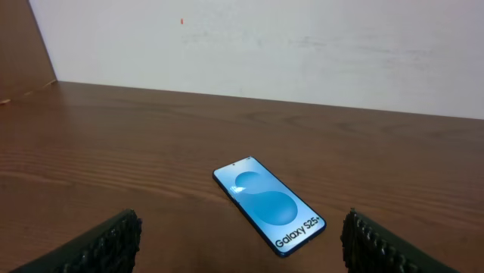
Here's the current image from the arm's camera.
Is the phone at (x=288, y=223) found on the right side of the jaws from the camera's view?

yes

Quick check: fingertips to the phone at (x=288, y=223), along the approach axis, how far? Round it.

It's 14 cm.

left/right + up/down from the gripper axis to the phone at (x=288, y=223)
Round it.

You'd move 5 cm to the right and 14 cm down.

